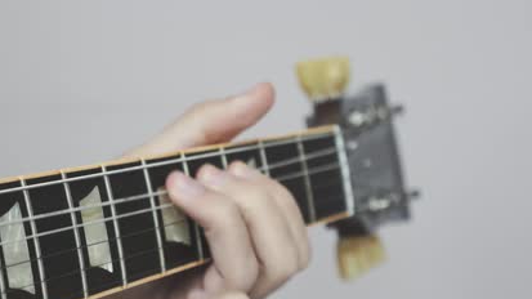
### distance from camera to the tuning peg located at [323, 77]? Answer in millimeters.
669 mm

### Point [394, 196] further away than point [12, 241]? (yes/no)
yes

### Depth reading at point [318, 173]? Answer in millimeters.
636 mm

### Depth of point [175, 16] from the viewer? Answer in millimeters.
829 mm

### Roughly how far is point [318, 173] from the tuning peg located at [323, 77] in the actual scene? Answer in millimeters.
64 mm

